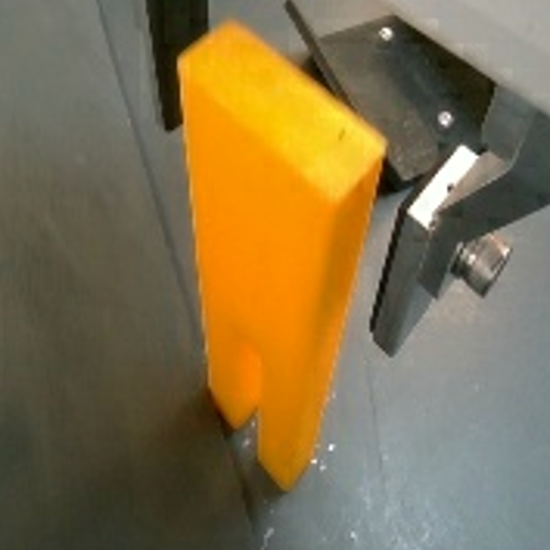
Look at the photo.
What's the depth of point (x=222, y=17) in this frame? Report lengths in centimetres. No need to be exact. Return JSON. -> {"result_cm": 39}
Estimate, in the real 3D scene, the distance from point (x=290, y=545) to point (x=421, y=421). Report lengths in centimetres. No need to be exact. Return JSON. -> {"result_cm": 8}
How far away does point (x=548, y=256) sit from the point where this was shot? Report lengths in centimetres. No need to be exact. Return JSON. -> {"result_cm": 29}
